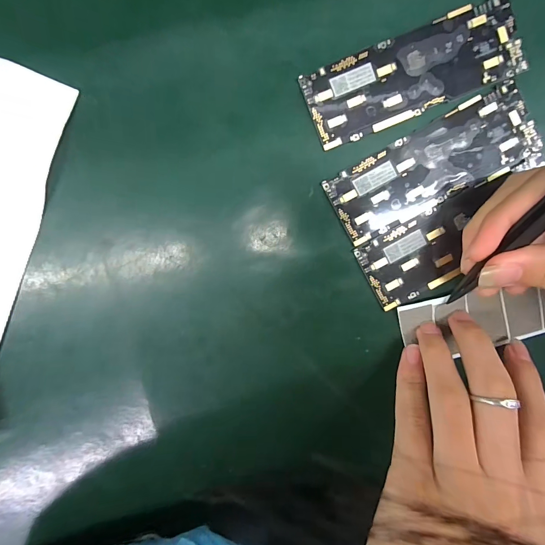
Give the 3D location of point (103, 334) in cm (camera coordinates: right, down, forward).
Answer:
(-10.6, 3.9, 21.8)

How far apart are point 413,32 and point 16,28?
21.5cm

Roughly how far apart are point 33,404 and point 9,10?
9.17 inches

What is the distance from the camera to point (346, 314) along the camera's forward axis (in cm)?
20.3

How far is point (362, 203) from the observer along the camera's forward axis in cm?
18.7

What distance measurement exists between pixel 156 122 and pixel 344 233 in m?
0.130

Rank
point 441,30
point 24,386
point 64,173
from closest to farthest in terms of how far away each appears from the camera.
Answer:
1. point 441,30
2. point 64,173
3. point 24,386

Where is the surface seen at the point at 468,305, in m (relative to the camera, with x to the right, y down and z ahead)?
(0.124, 0.021, 0.193)

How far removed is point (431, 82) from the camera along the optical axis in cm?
17.2

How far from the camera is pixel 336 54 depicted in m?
0.175

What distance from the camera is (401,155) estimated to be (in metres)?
0.181

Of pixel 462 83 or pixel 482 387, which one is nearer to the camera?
pixel 482 387

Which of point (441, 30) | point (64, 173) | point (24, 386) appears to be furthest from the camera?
point (24, 386)

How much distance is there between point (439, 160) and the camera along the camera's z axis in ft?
0.585

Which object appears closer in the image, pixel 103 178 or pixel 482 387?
pixel 482 387

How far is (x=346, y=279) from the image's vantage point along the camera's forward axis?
0.648 ft

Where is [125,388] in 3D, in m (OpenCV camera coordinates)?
(-0.096, 0.077, 0.228)

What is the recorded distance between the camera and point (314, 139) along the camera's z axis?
18.4 centimetres

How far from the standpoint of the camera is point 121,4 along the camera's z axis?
0.592ft

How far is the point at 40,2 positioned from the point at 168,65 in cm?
6.8

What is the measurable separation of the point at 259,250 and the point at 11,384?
0.606ft

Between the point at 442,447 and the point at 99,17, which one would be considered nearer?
the point at 442,447

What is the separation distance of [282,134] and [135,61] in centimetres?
9.3
